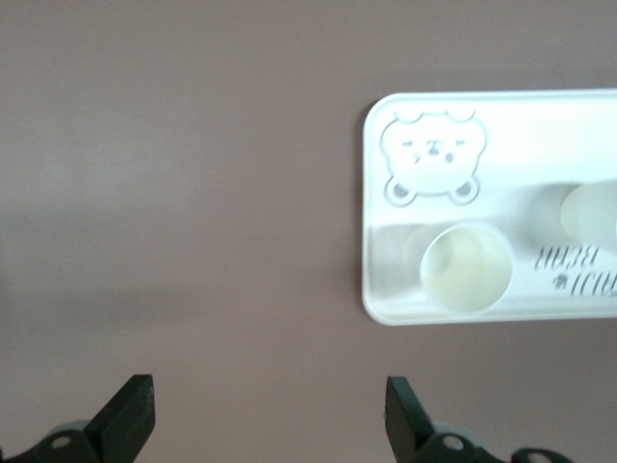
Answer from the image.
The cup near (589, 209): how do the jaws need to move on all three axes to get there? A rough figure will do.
281 mm right, 81 mm up and 204 mm forward, relative to the hand.
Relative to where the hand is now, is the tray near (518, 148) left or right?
I'd say right.
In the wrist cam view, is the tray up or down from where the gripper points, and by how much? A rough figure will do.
Just 140 mm up.
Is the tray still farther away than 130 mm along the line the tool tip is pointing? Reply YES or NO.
YES
